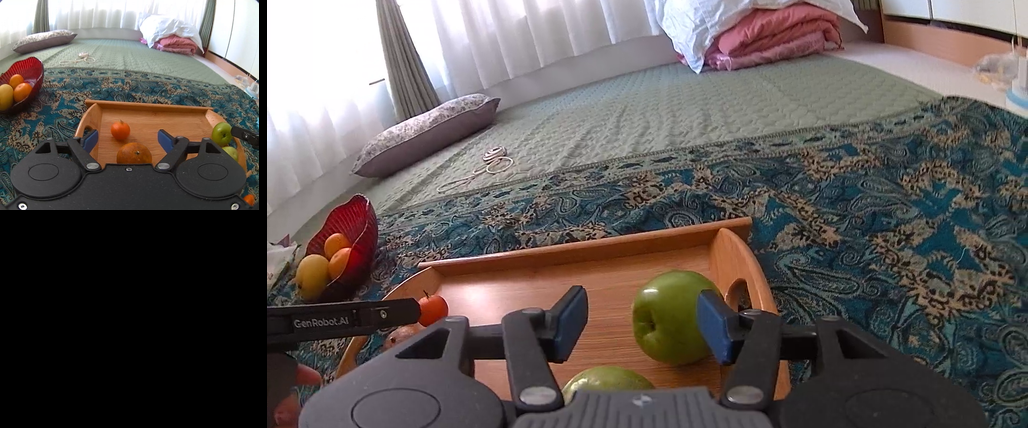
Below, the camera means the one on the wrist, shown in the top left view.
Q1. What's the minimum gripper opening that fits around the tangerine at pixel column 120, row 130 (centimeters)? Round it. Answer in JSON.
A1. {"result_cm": 4}

